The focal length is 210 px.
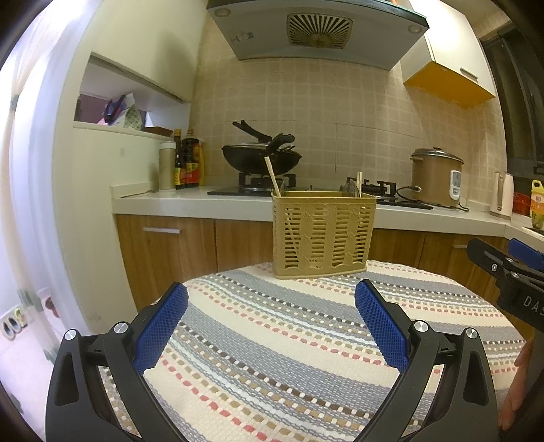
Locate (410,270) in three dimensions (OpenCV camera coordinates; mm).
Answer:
(286, 94, 356)

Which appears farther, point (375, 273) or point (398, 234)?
point (398, 234)

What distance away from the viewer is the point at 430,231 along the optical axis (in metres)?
0.47

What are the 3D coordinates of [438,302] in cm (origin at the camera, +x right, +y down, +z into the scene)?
(27.4, 12.7, 24.6)

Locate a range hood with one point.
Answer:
(316, 30)

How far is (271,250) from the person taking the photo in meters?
0.54

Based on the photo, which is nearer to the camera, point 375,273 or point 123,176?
point 375,273

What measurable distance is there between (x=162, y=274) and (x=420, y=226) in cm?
80.1

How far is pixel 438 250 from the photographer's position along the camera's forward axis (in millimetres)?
489

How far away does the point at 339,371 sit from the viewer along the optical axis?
0.552ft

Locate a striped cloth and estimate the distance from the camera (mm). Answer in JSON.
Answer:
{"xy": [289, 340], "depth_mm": 222}

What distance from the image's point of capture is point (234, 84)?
3.199 feet

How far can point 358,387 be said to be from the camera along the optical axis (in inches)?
5.68

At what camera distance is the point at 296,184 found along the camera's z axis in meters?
1.07

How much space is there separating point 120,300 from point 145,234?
0.999ft

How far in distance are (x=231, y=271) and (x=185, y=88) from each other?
107.9 cm

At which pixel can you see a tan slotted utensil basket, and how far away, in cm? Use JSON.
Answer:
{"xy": [323, 234], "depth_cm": 34.7}

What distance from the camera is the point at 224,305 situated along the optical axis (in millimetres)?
288

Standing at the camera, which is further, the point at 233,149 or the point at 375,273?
the point at 233,149

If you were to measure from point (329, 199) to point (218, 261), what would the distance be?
382 mm
